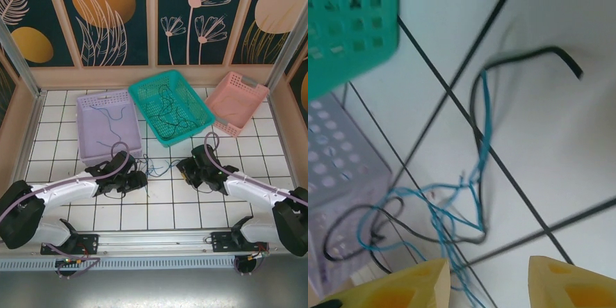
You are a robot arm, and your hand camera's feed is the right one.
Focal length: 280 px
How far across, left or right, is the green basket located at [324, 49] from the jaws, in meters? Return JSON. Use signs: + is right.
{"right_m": -0.081}
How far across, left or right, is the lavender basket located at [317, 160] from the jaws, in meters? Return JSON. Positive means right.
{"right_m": -0.143}
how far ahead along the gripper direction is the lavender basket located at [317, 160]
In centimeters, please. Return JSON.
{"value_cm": 14.2}
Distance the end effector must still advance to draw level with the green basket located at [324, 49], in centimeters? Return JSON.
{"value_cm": 7.9}
